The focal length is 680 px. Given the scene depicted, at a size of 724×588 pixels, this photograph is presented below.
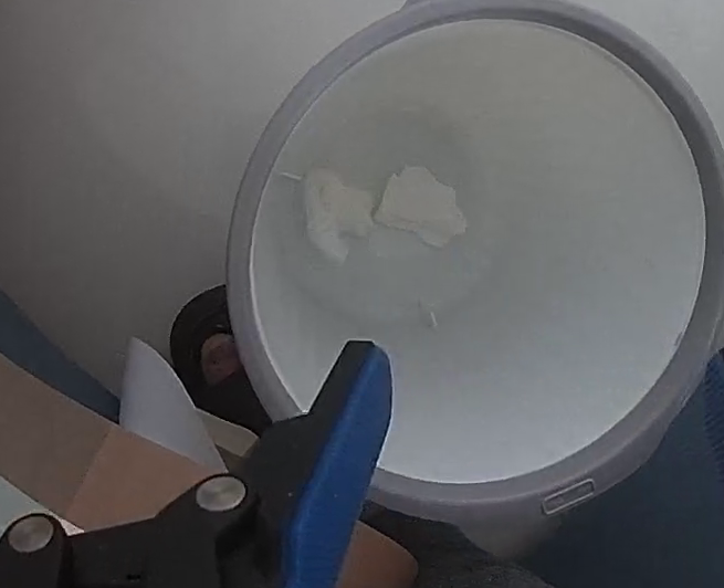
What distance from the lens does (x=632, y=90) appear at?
24.7 cm

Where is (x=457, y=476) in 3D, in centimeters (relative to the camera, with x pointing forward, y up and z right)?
(27.0, -7.5, 3.6)

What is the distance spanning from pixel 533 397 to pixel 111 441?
0.629 feet

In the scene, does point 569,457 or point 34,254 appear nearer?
point 569,457

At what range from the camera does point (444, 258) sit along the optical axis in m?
0.424

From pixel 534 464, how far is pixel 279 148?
0.164 metres

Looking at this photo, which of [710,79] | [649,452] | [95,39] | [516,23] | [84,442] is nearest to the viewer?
[84,442]

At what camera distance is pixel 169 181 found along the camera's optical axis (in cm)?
43.8

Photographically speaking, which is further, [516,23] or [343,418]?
[516,23]

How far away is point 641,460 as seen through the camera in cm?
26.7

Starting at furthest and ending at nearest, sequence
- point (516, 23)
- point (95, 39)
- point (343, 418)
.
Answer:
1. point (95, 39)
2. point (516, 23)
3. point (343, 418)

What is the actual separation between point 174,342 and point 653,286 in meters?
0.292

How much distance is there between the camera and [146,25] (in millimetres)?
411

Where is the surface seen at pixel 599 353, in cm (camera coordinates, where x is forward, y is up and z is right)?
(30.1, -2.9, 10.8)

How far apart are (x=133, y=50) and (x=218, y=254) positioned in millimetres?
146

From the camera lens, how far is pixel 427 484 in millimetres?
261

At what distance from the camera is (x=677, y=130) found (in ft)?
0.801

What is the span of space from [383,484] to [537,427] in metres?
0.080

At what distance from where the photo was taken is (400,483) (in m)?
0.258

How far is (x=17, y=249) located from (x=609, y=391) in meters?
0.387

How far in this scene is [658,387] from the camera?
270 millimetres

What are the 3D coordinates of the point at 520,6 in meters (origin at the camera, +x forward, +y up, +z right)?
(0.218, 0.100, 0.052)
